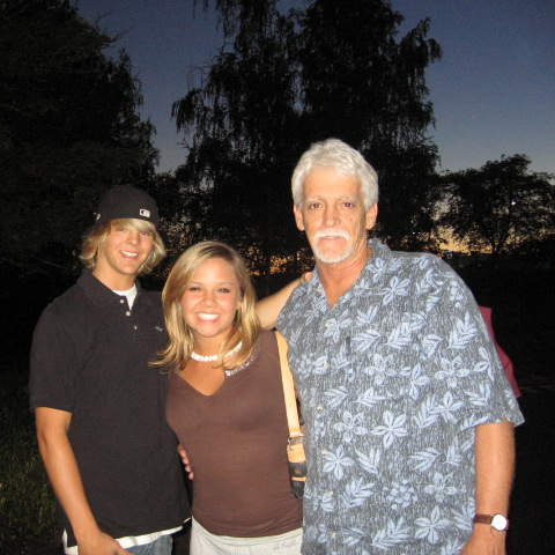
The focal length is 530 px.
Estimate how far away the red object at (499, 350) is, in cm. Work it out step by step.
Edge pixels: (484, 306), (520, 397)
Real size ≈ 36.4 cm
Size in the image = sqrt((520 - 484)^2 + (397 - 306)^2) = 98 px
Depth = focal length * real size / size in the image = 530 * 36.4 / 98 = 196.9 cm
